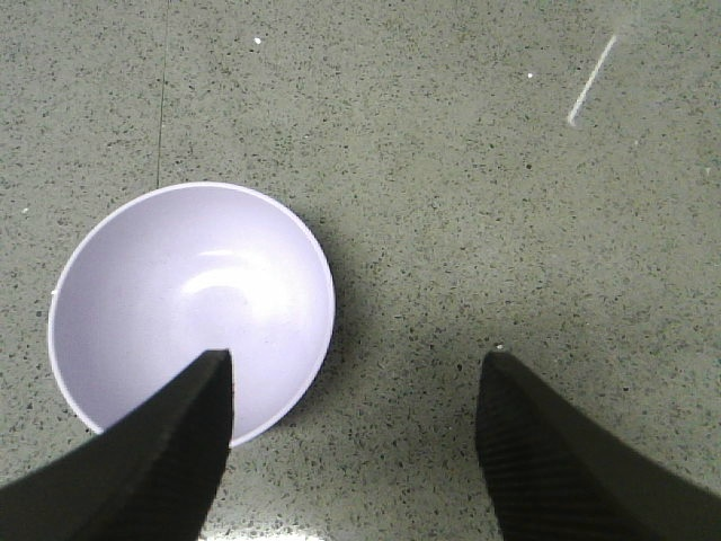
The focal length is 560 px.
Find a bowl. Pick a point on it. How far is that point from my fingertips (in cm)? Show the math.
Where the fingertips would meet: pixel (359, 391), depth ≈ 12.0 cm
Bowl: pixel (193, 306), depth ≈ 31.2 cm
Ahead = object depth - fingertip depth = 31.2 - 12.0 = 19.2 cm
Right of the fingertips ≈ -9.3 cm
Down from the fingertips ≈ 0.0 cm
Straight-line distance = √(ahead² + right² + down²) = √(19.2² + (-9.3)² + 0.0²) = 21.3 cm
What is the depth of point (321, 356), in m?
0.26
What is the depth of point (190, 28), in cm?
40.0
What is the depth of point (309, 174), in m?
0.36
